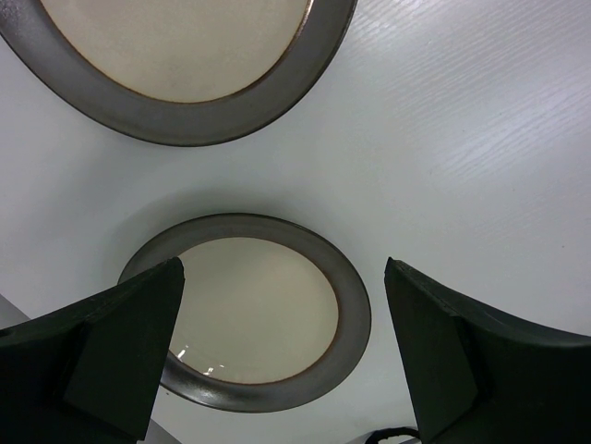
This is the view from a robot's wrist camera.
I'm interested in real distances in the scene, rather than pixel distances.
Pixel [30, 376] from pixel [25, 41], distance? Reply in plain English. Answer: distance from pixel [30, 376] to pixel [25, 41] is roughly 24.3 centimetres
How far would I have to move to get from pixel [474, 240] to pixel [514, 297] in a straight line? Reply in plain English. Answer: The estimated distance from pixel [514, 297] to pixel [474, 240] is 8.0 centimetres.
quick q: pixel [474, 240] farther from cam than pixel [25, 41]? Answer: yes
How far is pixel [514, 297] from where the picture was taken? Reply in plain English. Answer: In this image, the depth of pixel [514, 297] is roughly 33.6 centimetres.
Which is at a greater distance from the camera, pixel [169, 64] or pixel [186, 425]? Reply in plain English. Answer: Looking at pixel [169, 64] and pixel [186, 425], the one further back is pixel [186, 425].
